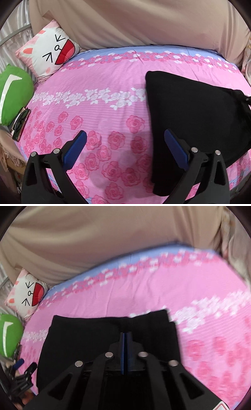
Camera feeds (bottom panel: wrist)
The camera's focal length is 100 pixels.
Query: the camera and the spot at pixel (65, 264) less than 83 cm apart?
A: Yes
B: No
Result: A: Yes
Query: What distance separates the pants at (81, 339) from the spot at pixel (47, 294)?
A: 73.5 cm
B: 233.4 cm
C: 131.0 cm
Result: A: 73.5 cm
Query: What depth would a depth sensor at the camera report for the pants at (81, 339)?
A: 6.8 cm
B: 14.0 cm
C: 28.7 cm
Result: B: 14.0 cm
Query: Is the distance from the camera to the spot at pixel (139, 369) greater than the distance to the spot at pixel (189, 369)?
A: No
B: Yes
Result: A: No
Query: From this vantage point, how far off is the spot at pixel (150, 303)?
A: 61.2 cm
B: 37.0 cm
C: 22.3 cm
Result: C: 22.3 cm
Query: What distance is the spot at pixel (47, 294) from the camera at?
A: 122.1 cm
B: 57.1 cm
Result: B: 57.1 cm
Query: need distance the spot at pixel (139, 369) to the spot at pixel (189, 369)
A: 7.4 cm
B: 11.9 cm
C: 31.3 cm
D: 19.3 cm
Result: B: 11.9 cm
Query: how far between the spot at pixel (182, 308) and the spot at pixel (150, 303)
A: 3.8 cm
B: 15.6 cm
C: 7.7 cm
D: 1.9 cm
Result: C: 7.7 cm
